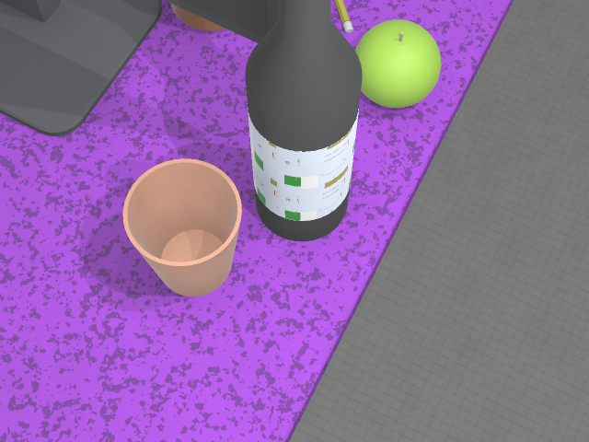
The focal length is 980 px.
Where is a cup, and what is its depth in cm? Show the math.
Location: (185, 224)
Edges: (148, 170), (229, 270)
Size in the image = sqrt((229 - 148)**2 + (270 - 170)**2) = 129 px
True size ~ 10.0 cm
Distance from the camera = focal length * true size / size in the image = 980 * 10.0 / 129 = 76.0 cm
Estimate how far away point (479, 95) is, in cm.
192.6
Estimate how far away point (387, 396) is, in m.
1.675
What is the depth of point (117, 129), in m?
0.831
